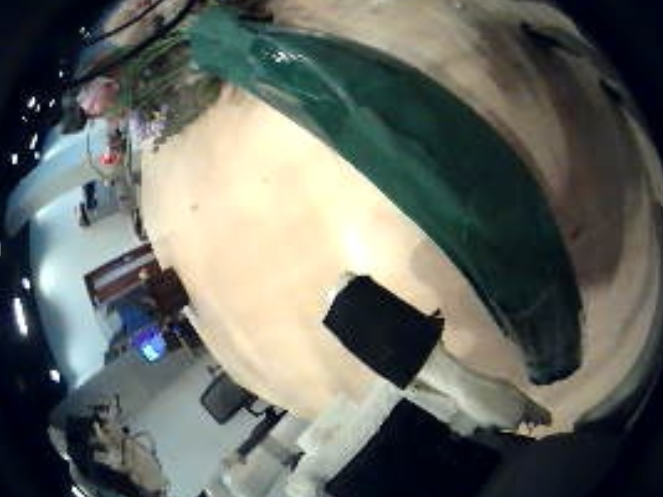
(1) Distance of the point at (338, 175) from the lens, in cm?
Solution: Approximately 9.3 cm.
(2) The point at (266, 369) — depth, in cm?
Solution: Approximately 26.6 cm.
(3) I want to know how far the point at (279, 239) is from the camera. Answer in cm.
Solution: Approximately 13.3 cm.
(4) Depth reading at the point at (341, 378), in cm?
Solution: Approximately 15.9 cm.
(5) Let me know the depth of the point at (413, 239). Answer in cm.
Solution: Approximately 8.4 cm.
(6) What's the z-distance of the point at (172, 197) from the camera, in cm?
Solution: Approximately 23.7 cm.
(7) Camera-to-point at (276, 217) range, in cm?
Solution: Approximately 12.6 cm.
